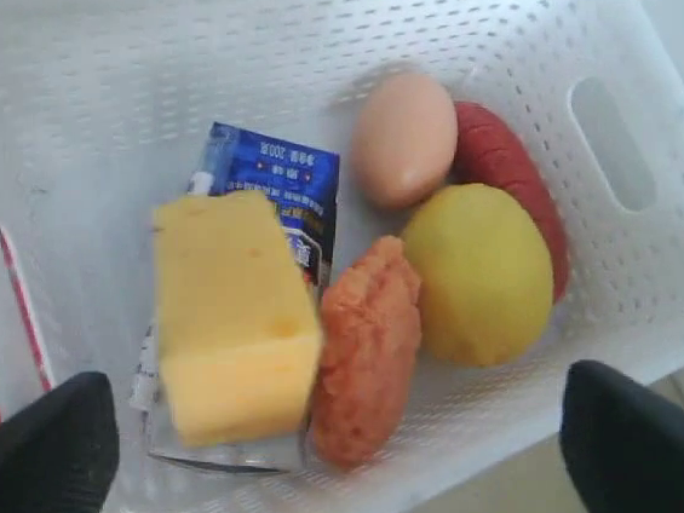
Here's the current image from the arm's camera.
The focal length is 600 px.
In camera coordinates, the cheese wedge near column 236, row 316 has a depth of 13.2 centimetres.
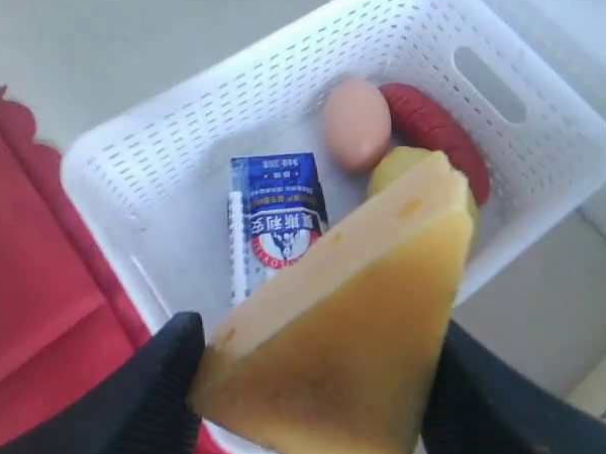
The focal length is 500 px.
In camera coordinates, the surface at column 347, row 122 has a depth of 28.6 centimetres.
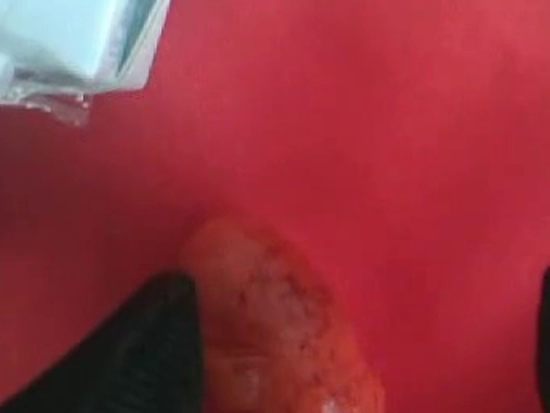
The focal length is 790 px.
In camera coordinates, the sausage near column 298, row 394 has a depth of 13.5 centimetres.
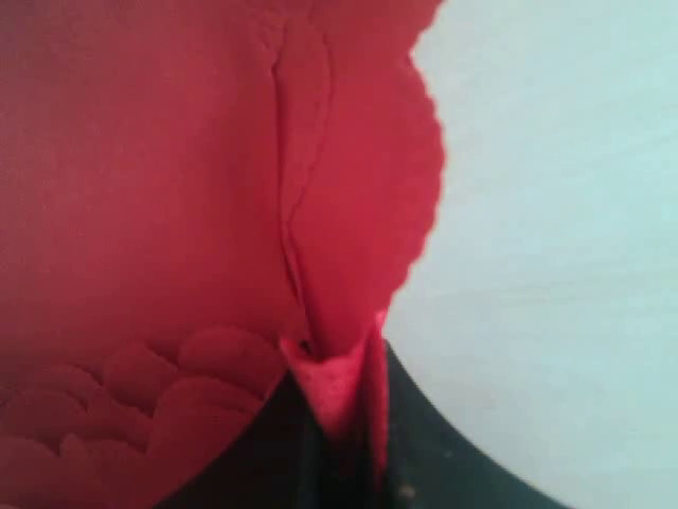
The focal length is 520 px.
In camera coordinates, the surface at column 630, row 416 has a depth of 12.7 centimetres.
